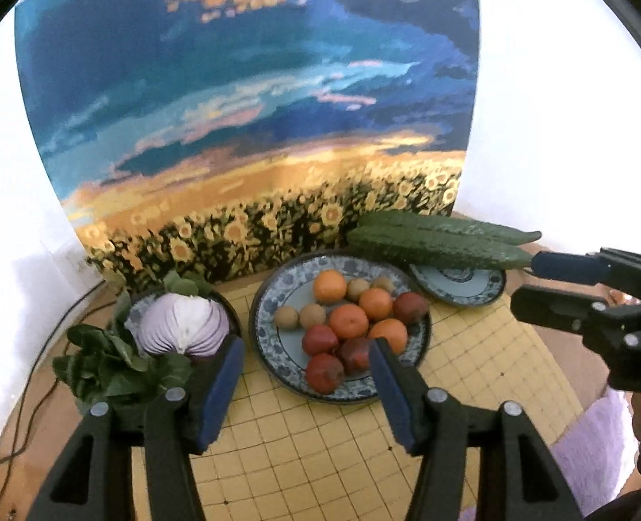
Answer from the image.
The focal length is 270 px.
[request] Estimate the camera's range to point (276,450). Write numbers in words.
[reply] eighteen centimetres
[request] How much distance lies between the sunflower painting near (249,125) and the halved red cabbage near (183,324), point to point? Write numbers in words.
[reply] eighteen centimetres
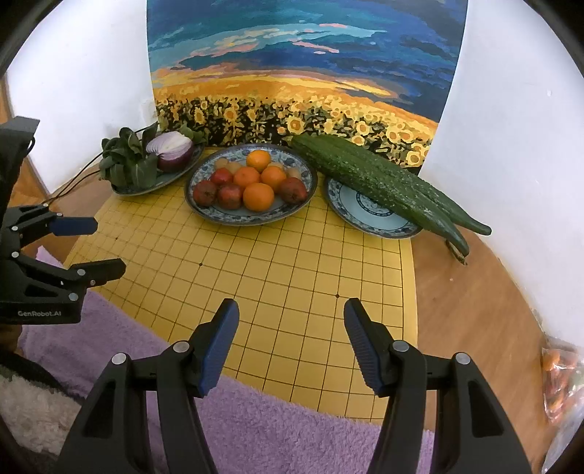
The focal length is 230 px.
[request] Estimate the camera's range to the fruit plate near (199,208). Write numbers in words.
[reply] twenty-five centimetres
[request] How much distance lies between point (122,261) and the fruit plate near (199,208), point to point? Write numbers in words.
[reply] twelve centimetres
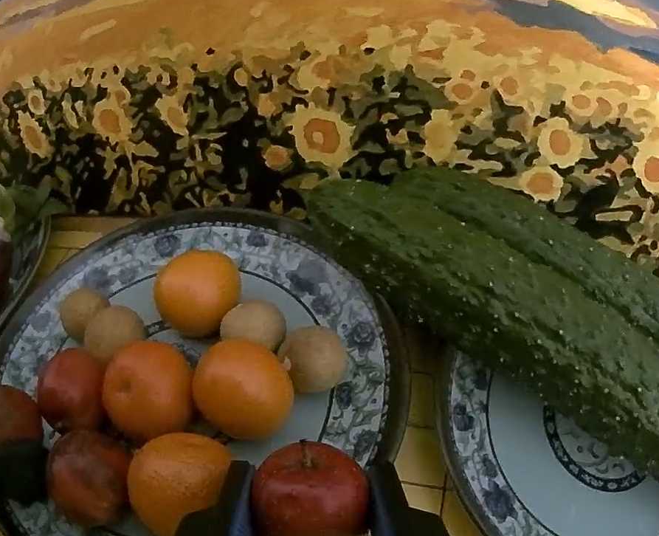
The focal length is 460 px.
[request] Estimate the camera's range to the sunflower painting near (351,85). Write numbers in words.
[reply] eighteen centimetres
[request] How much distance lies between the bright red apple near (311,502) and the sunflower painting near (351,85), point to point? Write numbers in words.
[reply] sixteen centimetres
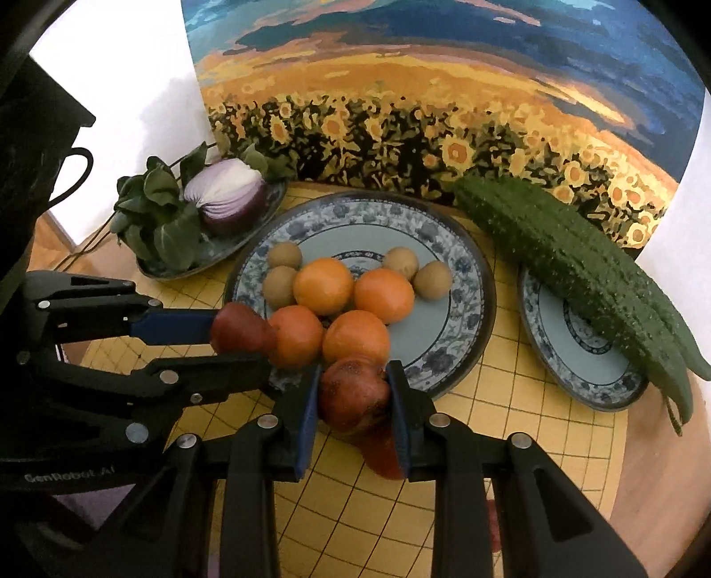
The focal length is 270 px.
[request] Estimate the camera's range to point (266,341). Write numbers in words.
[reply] twelve centimetres
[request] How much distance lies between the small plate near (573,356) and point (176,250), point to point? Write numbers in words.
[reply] thirty centimetres
